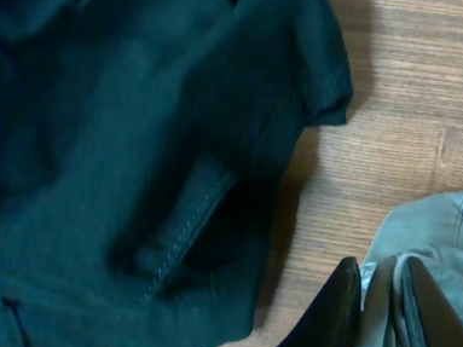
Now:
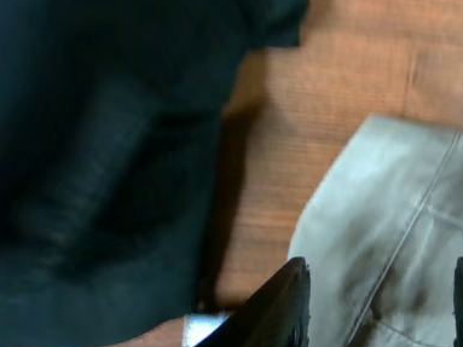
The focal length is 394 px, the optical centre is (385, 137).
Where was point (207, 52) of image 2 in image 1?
[271, 136]
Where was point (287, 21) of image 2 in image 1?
[333, 108]
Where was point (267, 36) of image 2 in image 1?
[319, 118]
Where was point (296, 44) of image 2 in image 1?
[343, 122]
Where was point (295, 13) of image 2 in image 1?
[341, 102]
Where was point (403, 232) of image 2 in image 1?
hidden
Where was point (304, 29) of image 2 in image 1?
[349, 110]
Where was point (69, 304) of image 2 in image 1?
[159, 318]
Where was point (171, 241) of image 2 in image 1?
[234, 278]
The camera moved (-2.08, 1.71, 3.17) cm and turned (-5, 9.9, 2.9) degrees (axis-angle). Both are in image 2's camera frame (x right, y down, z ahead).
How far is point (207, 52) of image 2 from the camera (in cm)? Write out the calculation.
Match in image 1: (271, 136)
Lens distortion: small
With the camera's turn undone = (271, 136) rotated by (5, -9.9, -2.9) degrees = (191, 108)
Disparity in y = 108 − 52 = 56 px
Pixels from centre = 108 − 137 = -29 px
Depth = (focal length × move down − pixels from centre × move ahead) / disparity = (394 × 1.71 − (-29) × 3.17) / 56 = (673.74 − (-91.93)) / 56 = 765.67 / 56 = 13.7 cm
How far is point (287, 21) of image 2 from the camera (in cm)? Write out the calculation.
Match in image 1: (333, 108)
Lens distortion: small
With the camera's turn undone = (333, 108) rotated by (5, -9.9, -2.9) degrees = (258, 76)
Disparity in y = 76 − 21 = 55 px
Pixels from centre = 76 − 137 = -61 px
Depth = (focal length × move down − pixels from centre × move ahead) / disparity = (394 × 1.71 − (-61) × 3.17) / 55 = (673.74 − (-193.37)) / 55 = 867.11 / 55 = 15.8 cm
